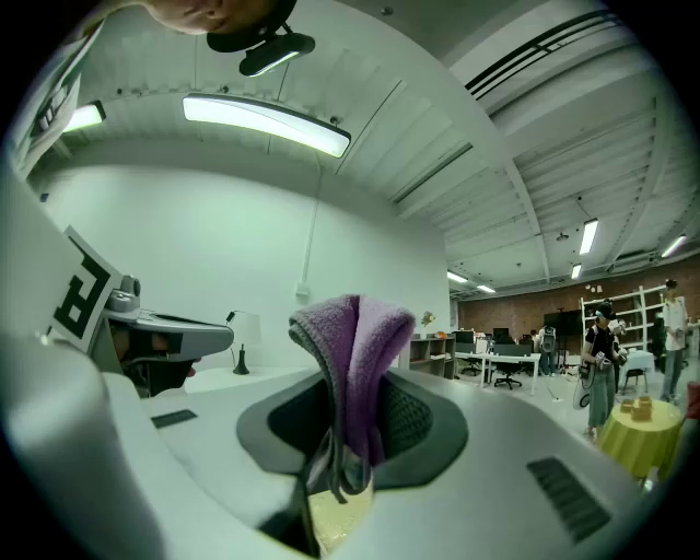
Q1. Tell me by how much the point at <424, 234> is farther from the camera than the point at <310, 382>. I need it in centimetres. Number only.
A1. 192.5

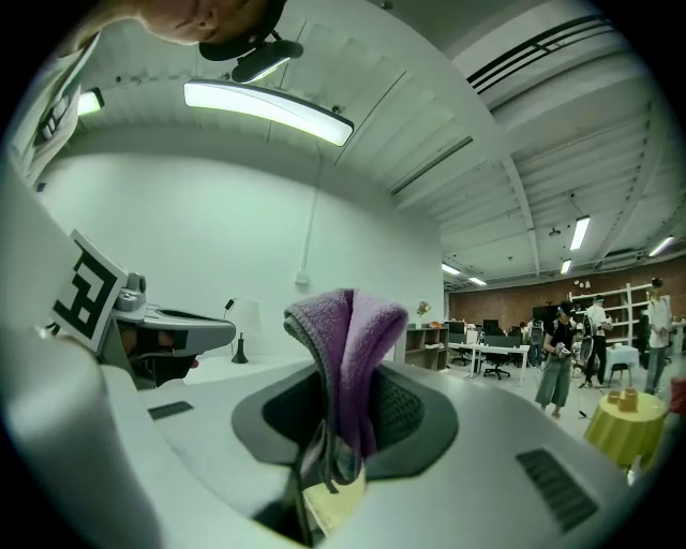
Q2. Tell me by how much the point at <463, 237> is farther from the camera than the point at <217, 146>. I need it in centimetres. Number only.
A2. 151.1

